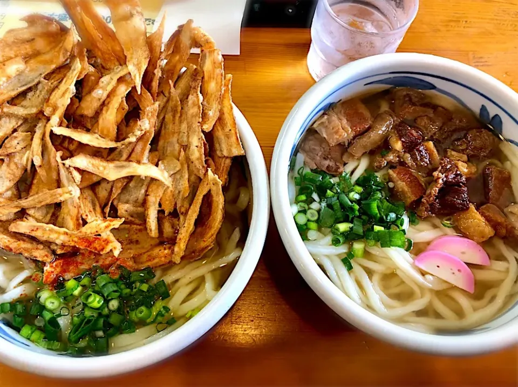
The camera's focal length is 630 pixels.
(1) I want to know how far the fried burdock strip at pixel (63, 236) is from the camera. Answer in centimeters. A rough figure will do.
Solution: The depth is 40 centimeters.
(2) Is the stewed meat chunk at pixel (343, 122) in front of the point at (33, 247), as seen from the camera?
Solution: no
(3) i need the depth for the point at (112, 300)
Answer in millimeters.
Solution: Roughly 418 millimeters from the viewpoint.
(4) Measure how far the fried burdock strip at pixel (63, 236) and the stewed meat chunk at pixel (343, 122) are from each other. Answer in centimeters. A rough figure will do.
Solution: That's roughly 22 centimeters.
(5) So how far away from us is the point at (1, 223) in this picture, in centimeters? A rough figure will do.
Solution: Close to 41 centimeters.
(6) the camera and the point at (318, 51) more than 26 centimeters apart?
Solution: yes
